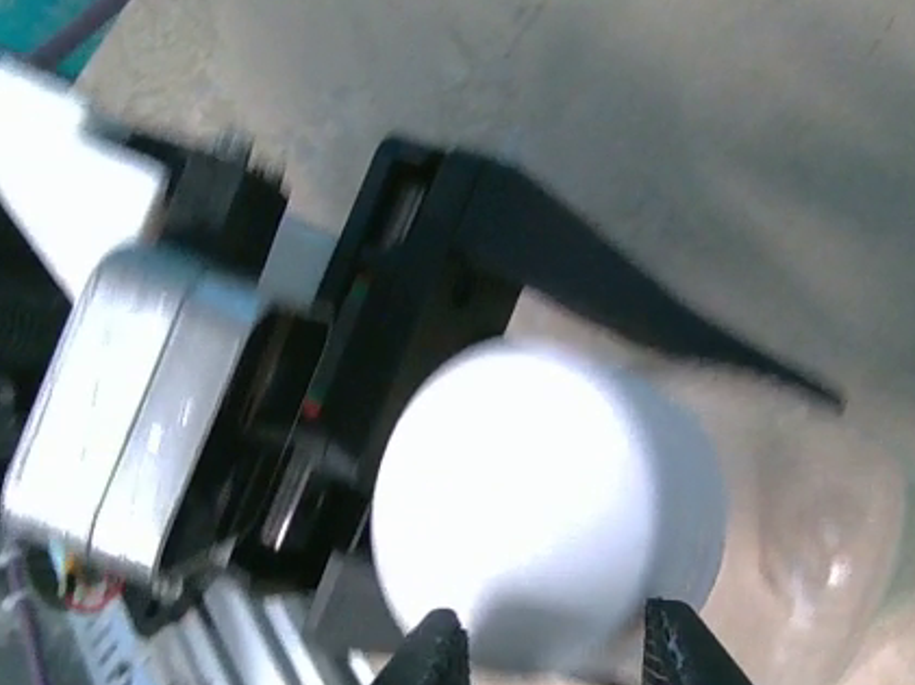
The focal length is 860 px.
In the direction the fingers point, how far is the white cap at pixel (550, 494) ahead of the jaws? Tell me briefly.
I'd say 0.7 cm.

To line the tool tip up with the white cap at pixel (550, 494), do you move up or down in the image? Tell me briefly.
Up in the wrist-cam view.

